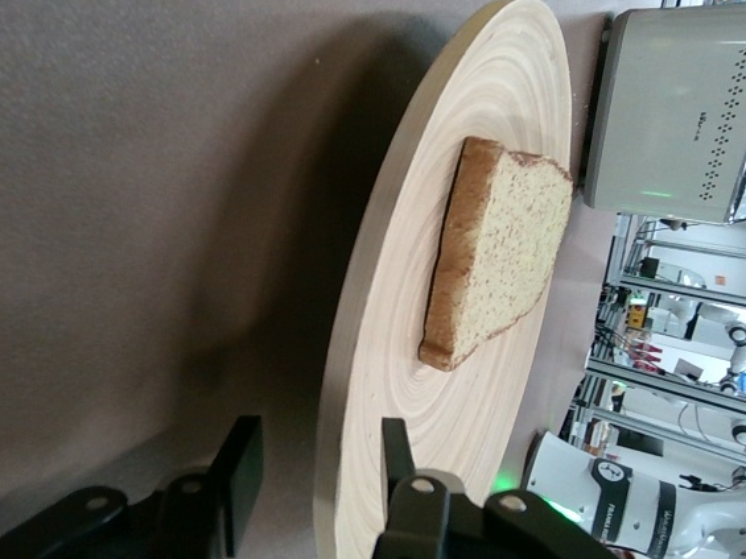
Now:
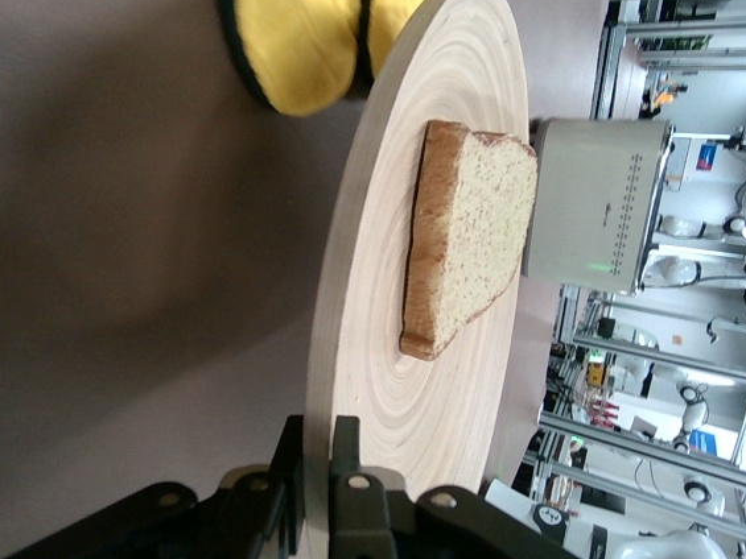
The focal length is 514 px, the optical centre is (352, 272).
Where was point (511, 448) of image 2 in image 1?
[560, 398]
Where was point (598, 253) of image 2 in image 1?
[686, 175]
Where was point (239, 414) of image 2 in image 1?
[249, 392]
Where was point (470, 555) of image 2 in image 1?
on the gripper
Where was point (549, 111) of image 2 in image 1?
[623, 5]
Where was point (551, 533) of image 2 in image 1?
[612, 489]
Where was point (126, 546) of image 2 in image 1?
on the gripper
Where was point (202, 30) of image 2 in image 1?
out of view
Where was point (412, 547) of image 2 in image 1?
on the gripper
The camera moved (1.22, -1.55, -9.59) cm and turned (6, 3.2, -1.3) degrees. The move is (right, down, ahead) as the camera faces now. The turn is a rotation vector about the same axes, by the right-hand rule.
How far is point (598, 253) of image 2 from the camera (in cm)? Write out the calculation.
In image 1: (686, 175)
Lens distortion: small
Without the rotation = (686, 175) rotated by (-6, -3.2, 1.3) degrees = (644, 239)
Parallax in x = 644 - 598 = 46 px
Pixels from centre = 644 - 352 = 292 px
Depth = (focal length * move right - pixels from centre * move ahead) / parallax = (514 * 1.22 - 292 * (-9.59)) / 46 = (627.08 - (-2800.28)) / 46 = 3427.36 / 46 = 74.5 cm
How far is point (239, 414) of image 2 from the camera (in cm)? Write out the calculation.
In image 1: (249, 392)
Lens distortion: small
Without the rotation = (249, 392) rotated by (-6, -3.2, 1.3) degrees = (212, 450)
Parallax in y = 450 - 414 = 36 px
Pixels from centre = 450 - 272 = 178 px
Depth = (focal length * move down - pixels from centre * move ahead) / parallax = (514 * (-1.55) - 178 * (-9.59)) / 36 = (-796.7 - (-1707.02)) / 36 = 910.32 / 36 = 25.3 cm
